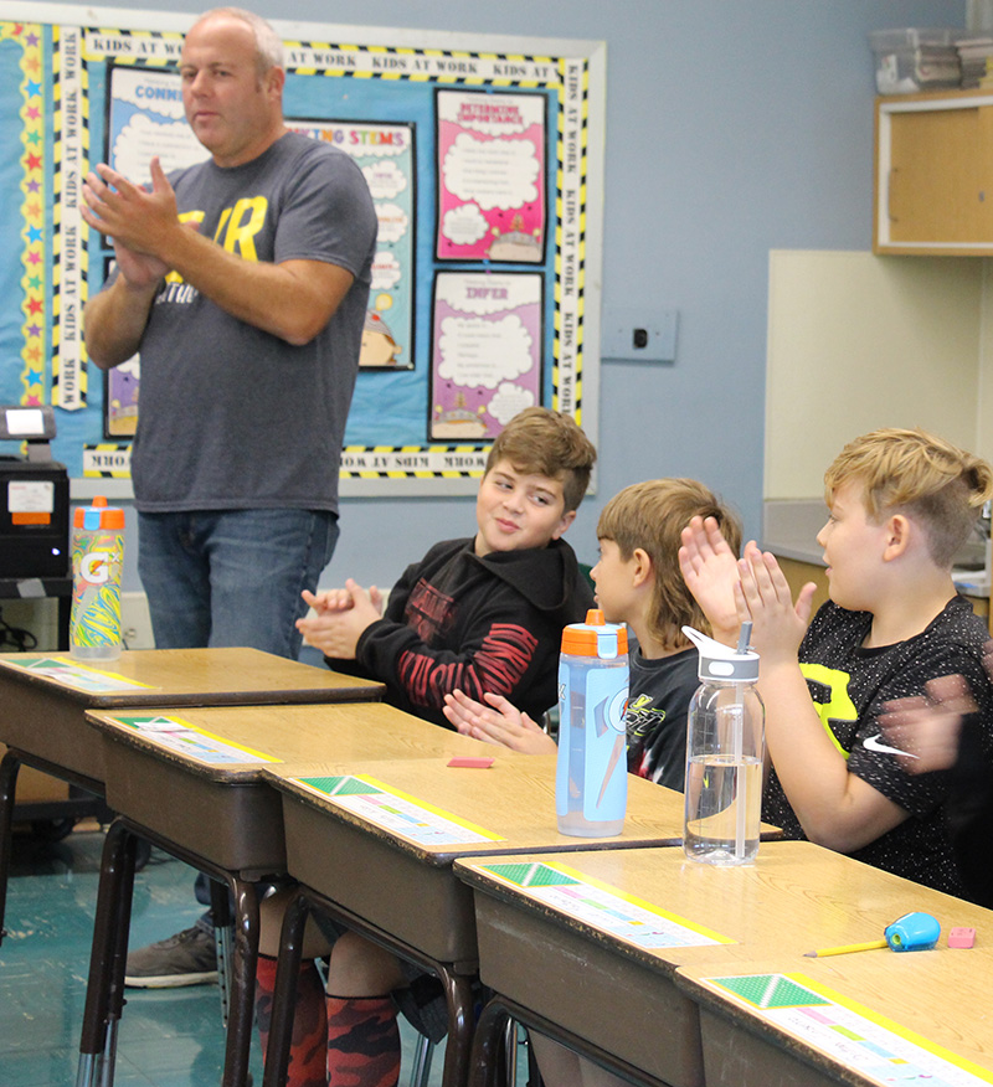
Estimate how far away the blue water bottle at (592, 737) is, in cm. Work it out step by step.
Edge pixels: (594, 609), (591, 837)
Actual size ~ 21.1 cm
Apparent size = sqrt((594 - 591)**2 + (837 - 609)**2) = 228 px
Focal length ~ 2740 px
Distance from the camera = focal length * actual size / apparent size = 2740 * 21.1 / 228 = 253.6 cm
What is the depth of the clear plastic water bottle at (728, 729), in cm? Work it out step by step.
Edge pixels: (743, 622), (745, 864)
Actual size ~ 21.6 cm
Apparent size = sqrt((745 - 743)**2 + (864 - 622)**2) = 242 px
Distance from the camera = focal length * actual size / apparent size = 2740 * 21.6 / 242 = 244.6 cm
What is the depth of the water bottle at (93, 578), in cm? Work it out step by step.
Edge pixels: (99, 496), (95, 659)
Actual size ~ 25.3 cm
Apparent size = sqrt((99 - 95)**2 + (659 - 496)**2) = 163 px
Distance from the camera = focal length * actual size / apparent size = 2740 * 25.3 / 163 = 425.3 cm
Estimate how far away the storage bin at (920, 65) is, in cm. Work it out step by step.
Edge pixels: (874, 62), (960, 62)
Actual size ~ 24.1 cm
Apparent size = 960 - 874 = 86 px
Distance from the camera = focal length * actual size / apparent size = 2740 * 24.1 / 86 = 767.8 cm
